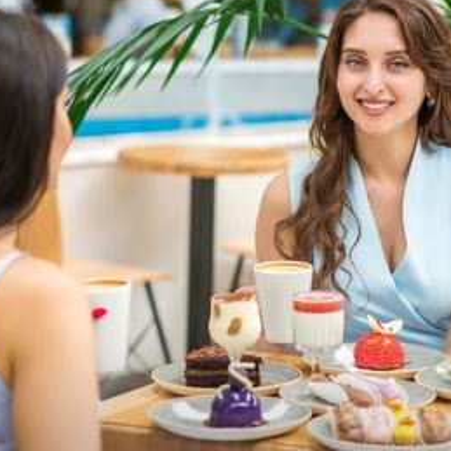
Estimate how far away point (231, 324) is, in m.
2.316
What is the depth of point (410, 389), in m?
2.314
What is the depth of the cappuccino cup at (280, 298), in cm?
239.8
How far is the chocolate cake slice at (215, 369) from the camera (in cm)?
237.1
